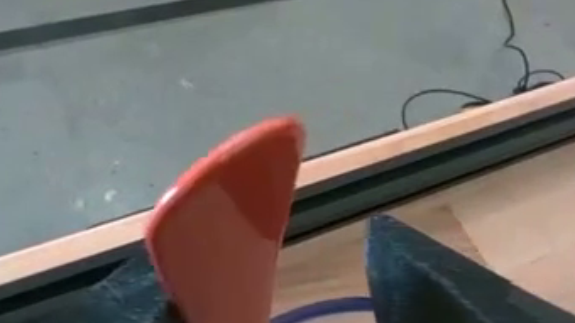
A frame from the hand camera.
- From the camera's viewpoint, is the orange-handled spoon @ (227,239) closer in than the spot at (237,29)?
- yes
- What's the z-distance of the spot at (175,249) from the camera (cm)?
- 6.8 cm
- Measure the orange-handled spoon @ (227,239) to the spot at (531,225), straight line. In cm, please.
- 27.6 cm
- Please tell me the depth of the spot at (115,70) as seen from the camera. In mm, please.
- 1447 mm
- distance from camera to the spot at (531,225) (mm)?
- 310 mm
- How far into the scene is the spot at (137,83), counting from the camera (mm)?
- 1433 mm
